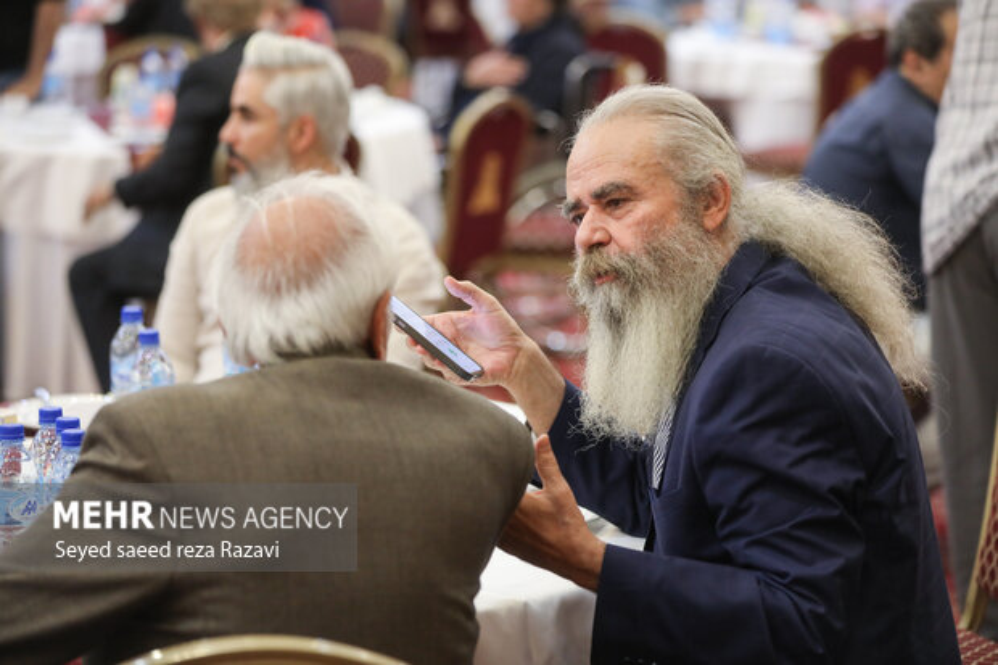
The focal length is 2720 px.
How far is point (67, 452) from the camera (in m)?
4.087
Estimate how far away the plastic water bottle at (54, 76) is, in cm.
1224.7
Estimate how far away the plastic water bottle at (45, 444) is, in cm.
433.4
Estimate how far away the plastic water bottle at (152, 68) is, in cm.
1154.5
